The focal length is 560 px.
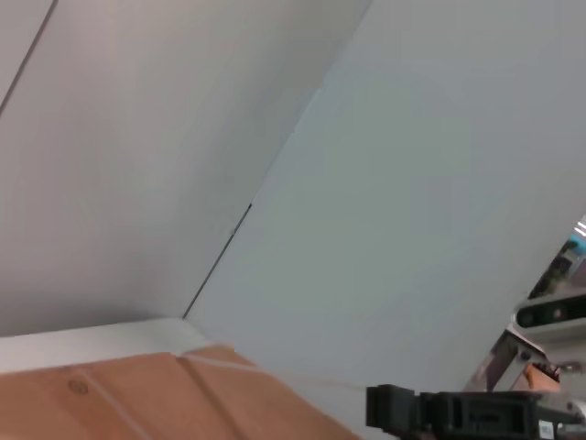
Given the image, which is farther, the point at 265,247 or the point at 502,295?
the point at 265,247

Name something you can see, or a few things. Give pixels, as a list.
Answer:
- box (138, 403)

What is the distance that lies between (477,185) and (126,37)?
45.9 cm

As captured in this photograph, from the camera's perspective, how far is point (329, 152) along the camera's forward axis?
2.692 ft

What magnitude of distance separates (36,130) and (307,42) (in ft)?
1.248

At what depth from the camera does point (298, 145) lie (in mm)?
845

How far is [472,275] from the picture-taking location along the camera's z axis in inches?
28.28

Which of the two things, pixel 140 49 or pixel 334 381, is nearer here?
pixel 140 49

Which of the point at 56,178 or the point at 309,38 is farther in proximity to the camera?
the point at 309,38

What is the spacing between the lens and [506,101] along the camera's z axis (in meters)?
0.716

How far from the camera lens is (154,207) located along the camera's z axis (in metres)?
0.741

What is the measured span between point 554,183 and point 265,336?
449 mm

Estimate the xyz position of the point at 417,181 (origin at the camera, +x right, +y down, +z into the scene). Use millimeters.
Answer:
(177, -55, 758)

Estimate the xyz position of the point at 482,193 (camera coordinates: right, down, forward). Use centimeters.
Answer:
(25.1, -3.7, 72.1)

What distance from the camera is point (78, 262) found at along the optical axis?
0.703 meters

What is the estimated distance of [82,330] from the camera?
0.717 metres

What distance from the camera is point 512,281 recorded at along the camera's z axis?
0.698 metres

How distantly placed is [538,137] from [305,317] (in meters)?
0.394
